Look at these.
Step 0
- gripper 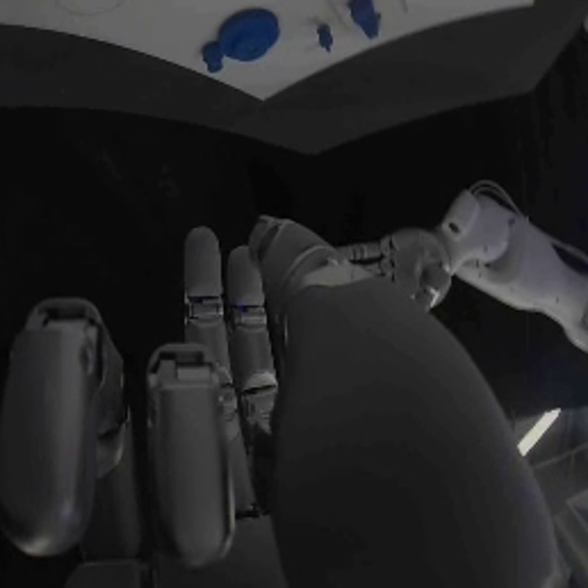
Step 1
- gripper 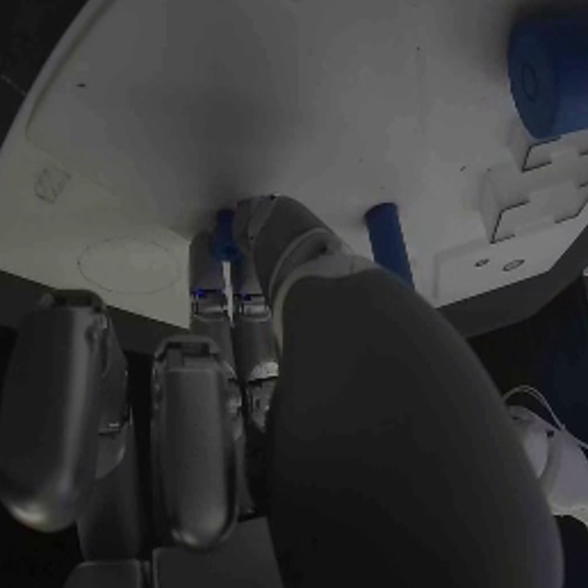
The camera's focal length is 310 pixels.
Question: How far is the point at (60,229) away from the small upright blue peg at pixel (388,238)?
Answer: The estimated distance from the small upright blue peg at pixel (388,238) to the point at (60,229) is 6.1 in.

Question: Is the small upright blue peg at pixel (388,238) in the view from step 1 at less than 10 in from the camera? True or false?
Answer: True

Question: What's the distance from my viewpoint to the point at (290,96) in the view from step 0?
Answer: From where the picture was taken, the point at (290,96) in the view from step 0 is about 18.0 in away.

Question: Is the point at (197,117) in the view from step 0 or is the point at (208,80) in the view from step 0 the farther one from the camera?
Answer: As for the point at (197,117) in the view from step 0 and the point at (208,80) in the view from step 0, the farther away is the point at (197,117) in the view from step 0.

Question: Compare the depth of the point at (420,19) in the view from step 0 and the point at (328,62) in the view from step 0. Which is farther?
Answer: Ranking the point at (420,19) in the view from step 0 and the point at (328,62) in the view from step 0 by depth, the farther comes out as the point at (328,62) in the view from step 0.

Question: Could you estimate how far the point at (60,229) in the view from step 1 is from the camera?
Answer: The depth of the point at (60,229) in the view from step 1 is 4.9 in.

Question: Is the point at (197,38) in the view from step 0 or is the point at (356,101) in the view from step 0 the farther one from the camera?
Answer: Measured from the camera, the farther of the point at (197,38) in the view from step 0 and the point at (356,101) in the view from step 0 is the point at (356,101) in the view from step 0.

